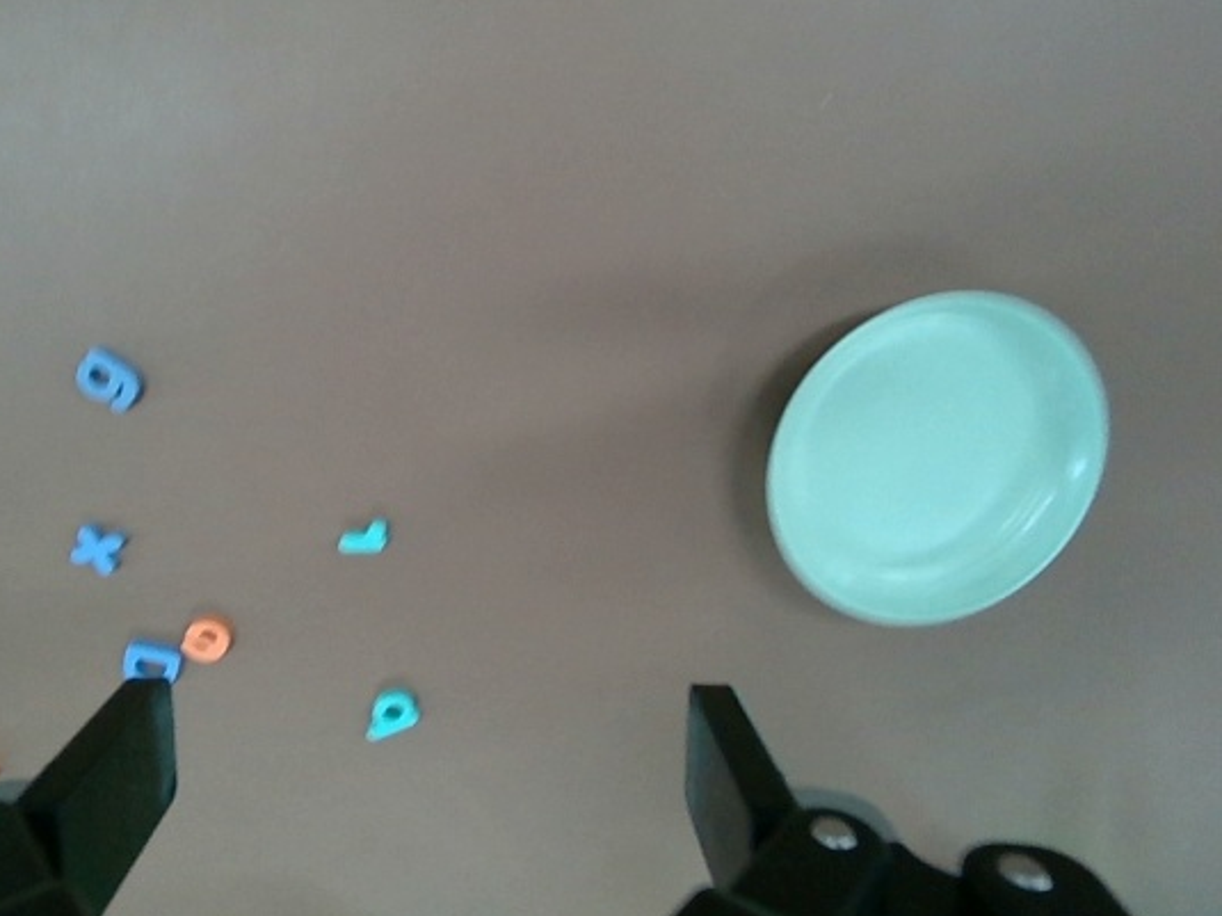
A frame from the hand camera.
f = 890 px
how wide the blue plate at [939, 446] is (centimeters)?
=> Approx. 20 centimeters
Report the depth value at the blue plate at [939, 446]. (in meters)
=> Approx. 0.52 meters
